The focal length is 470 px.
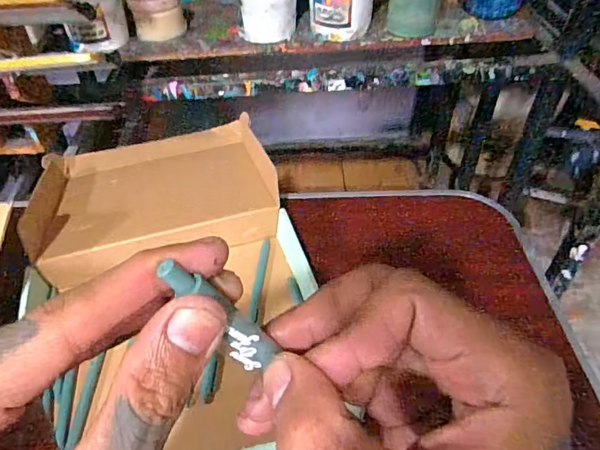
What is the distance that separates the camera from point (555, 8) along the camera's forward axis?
767 millimetres

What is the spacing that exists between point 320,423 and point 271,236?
46.3 cm

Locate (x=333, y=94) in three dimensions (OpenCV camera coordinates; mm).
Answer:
(54, -219, 780)

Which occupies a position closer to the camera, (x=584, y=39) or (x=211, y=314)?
(x=211, y=314)

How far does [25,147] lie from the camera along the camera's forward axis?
715mm

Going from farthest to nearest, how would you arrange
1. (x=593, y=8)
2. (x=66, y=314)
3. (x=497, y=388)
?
(x=593, y=8)
(x=497, y=388)
(x=66, y=314)

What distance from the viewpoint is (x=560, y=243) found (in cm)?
80.0

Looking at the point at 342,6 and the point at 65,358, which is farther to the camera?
the point at 342,6

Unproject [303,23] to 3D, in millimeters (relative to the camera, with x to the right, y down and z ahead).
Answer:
(5, -369, 835)

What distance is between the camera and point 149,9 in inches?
31.31

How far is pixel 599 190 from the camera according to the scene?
71.1cm

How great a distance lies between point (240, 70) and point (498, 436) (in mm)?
708

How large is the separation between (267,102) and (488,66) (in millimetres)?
356

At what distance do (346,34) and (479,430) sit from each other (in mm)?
750

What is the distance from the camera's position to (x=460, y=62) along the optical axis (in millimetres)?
750

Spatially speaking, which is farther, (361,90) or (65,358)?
(361,90)

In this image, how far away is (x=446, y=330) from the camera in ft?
0.491

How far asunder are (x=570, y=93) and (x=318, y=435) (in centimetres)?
79.5

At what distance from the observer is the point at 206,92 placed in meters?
0.761

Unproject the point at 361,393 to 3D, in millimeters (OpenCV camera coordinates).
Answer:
(23, 66, 193)

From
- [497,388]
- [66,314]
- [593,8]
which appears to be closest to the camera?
[66,314]

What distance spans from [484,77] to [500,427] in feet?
2.395

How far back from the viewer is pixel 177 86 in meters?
0.751
